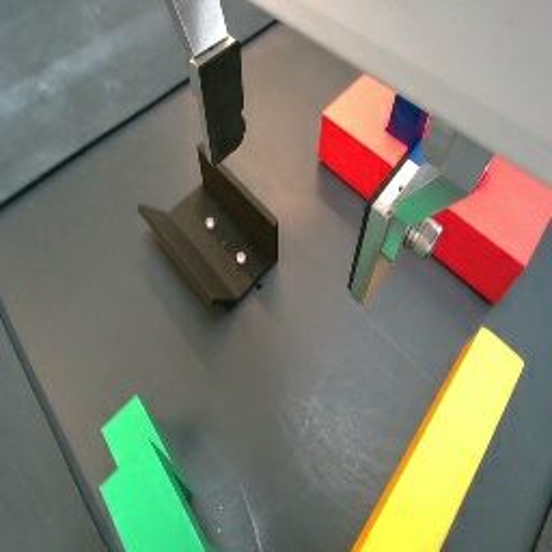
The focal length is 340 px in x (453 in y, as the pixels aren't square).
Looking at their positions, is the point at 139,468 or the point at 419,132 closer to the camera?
the point at 139,468

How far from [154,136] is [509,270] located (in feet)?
1.388

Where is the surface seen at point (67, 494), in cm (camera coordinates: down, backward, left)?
(12.6, -25.5, 15.4)

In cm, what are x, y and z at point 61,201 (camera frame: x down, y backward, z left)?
(-6.7, -40.1, 25.0)

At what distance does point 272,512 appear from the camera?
0.259 meters

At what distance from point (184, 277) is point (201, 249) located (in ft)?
0.095

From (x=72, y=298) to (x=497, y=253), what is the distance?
413 millimetres

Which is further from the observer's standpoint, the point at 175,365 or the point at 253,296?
the point at 253,296

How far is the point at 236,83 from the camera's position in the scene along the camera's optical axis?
0.502 ft

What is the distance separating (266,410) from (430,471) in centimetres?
13.0

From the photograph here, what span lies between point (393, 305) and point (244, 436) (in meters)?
0.174

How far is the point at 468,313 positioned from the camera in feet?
1.089

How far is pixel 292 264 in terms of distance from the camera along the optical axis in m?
0.358

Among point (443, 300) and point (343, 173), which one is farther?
point (343, 173)

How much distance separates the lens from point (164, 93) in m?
0.483

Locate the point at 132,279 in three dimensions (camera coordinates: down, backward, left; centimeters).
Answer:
(0.3, -35.2, 14.4)

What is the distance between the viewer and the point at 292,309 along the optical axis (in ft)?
1.100

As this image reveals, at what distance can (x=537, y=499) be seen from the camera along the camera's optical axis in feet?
0.860

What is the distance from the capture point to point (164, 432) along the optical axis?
0.937ft

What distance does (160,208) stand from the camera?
1.294 ft

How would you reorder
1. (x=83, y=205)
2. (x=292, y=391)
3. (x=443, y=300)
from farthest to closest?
(x=83, y=205)
(x=443, y=300)
(x=292, y=391)

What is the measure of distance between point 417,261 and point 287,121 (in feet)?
0.732

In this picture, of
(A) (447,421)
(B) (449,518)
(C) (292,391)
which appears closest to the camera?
(B) (449,518)
